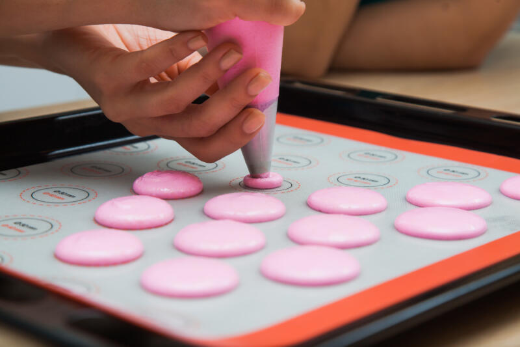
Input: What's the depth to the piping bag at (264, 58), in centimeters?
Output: 52.0
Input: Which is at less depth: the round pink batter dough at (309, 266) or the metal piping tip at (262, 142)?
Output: round pink batter dough
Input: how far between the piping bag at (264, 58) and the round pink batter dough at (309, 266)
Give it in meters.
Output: 0.124
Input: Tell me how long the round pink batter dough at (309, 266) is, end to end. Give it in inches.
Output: 1.7
